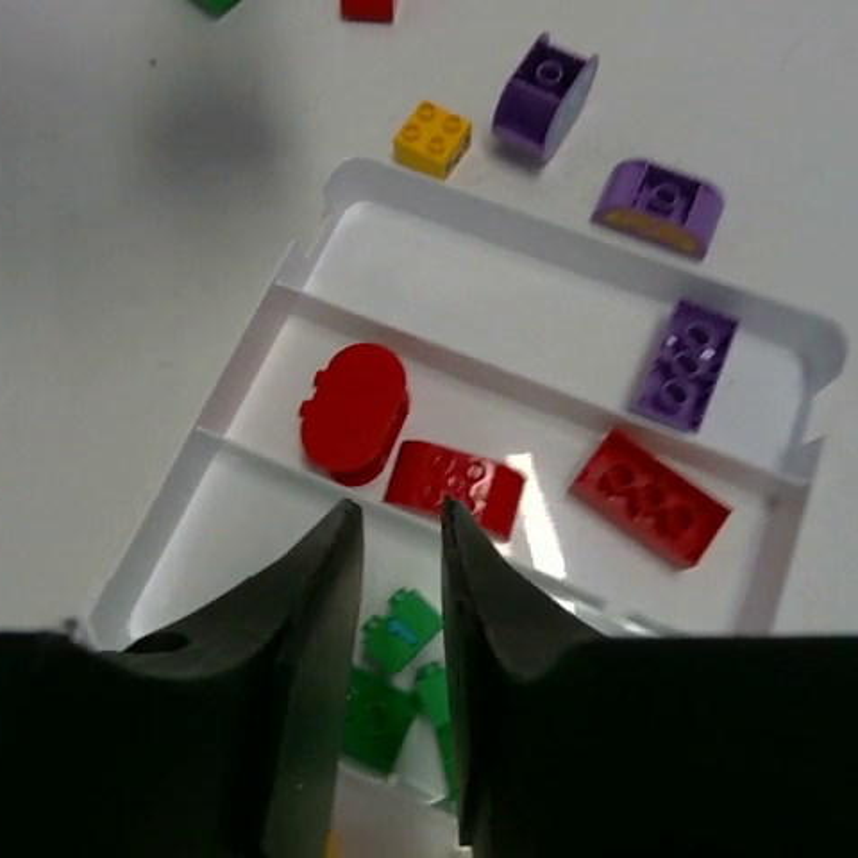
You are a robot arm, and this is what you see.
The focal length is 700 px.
Euclidean distance, fingertips → the white tray at pixel (524, 322)?
1: 0.156 meters
2: 0.233 meters
2
Euclidean distance, fingertips → the purple brick at pixel (667, 206)?
1: 0.938 meters
2: 0.280 meters
3: 0.153 meters
4: 0.512 meters
2
Euclidean distance, fingertips → the green lego brick at pixel (433, 706)?
1: 0.561 meters
2: 0.085 meters
3: 0.160 meters
4: 0.299 meters
3
Euclidean distance, fingertips → the purple lego at pixel (544, 97)?
1: 0.143 meters
2: 0.287 meters
2
